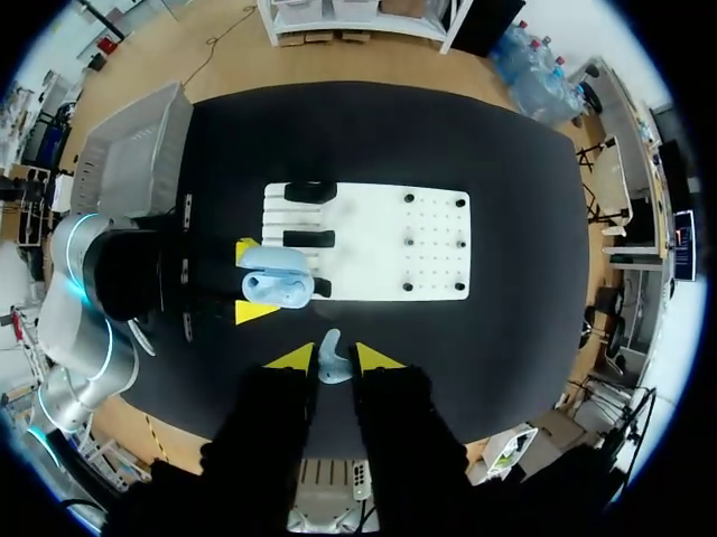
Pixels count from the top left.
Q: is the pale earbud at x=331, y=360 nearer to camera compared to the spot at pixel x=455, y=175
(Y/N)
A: Y.
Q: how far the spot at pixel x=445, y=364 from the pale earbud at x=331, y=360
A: 303 mm.
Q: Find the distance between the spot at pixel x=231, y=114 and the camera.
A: 310 mm.
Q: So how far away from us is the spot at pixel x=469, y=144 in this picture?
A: 312 mm.
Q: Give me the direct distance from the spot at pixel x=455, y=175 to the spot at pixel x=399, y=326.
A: 240 mm.
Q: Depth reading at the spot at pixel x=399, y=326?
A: 320 mm.
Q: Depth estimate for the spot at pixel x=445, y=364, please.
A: 322 mm.
